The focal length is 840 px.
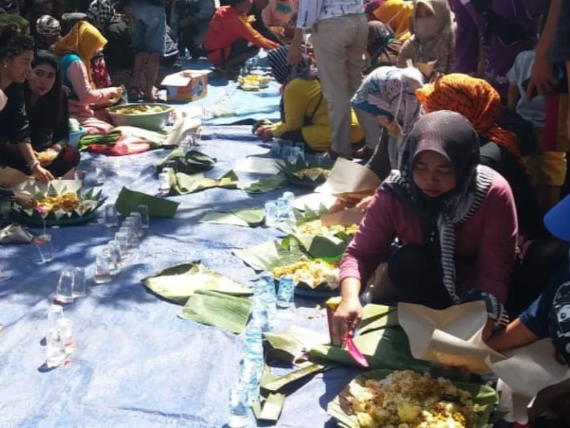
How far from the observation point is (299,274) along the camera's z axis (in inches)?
142

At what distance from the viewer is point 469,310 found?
2.56 m

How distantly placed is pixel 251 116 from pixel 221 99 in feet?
3.27

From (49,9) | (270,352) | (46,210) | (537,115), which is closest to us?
(270,352)

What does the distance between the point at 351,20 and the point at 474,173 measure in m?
3.16

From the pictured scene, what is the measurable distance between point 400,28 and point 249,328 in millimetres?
4726

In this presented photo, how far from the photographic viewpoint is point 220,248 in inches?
165

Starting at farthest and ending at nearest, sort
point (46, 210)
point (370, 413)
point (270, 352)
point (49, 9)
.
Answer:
point (49, 9) → point (46, 210) → point (270, 352) → point (370, 413)

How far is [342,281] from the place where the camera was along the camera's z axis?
274 centimetres

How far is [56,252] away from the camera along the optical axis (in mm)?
4124

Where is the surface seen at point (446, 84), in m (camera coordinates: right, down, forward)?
(0.62, -0.50, 3.28)

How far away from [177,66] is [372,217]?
21.5ft

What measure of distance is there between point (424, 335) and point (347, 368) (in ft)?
1.53

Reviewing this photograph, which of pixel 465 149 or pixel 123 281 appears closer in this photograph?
pixel 465 149

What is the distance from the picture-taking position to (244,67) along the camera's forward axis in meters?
9.44

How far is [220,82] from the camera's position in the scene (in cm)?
912

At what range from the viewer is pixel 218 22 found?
30.8 feet

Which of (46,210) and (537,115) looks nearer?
(537,115)

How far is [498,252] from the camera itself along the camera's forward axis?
275 centimetres

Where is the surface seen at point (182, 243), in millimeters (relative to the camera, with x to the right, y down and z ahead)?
(-521, 151, 4243)

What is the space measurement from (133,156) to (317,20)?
158cm

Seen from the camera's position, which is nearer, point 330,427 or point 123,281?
point 330,427

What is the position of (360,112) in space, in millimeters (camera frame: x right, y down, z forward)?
(494, -661, 5501)
